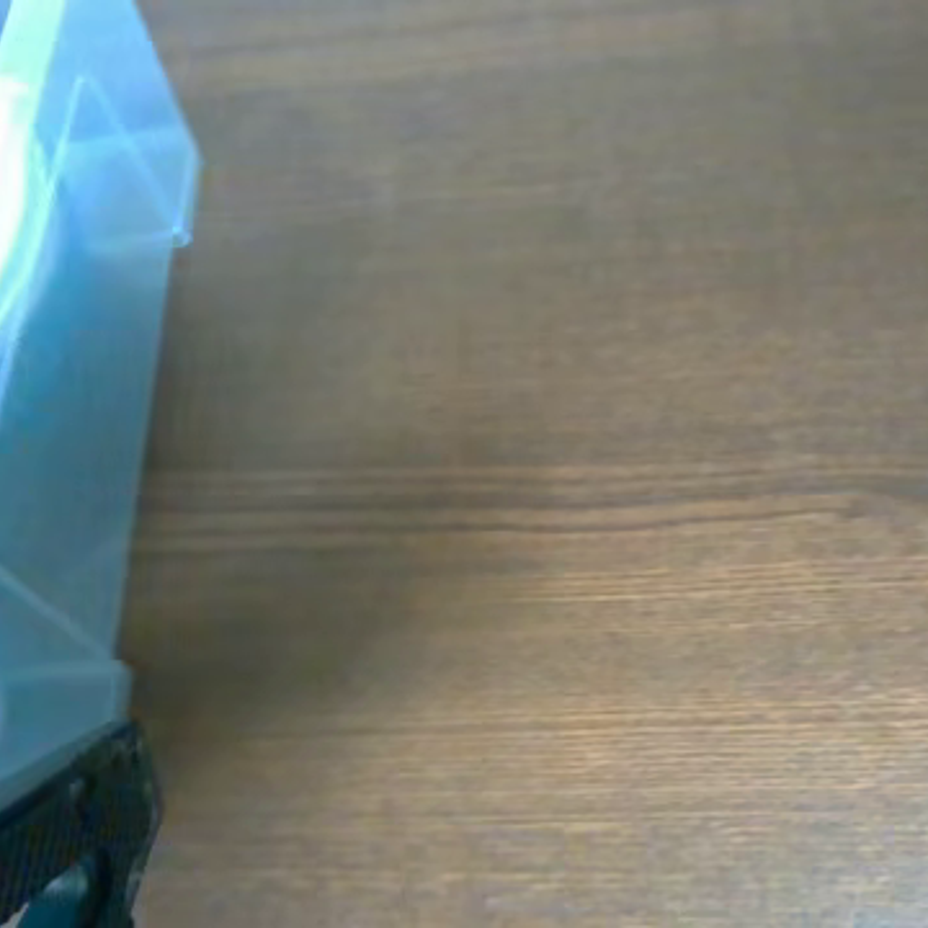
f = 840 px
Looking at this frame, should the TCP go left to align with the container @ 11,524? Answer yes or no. Yes.
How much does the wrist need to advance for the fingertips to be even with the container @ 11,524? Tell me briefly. 14.8 centimeters.
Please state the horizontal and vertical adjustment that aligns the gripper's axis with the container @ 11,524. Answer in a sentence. It's 16.6 centimeters to the left and 5.1 centimeters down in the gripper's frame.
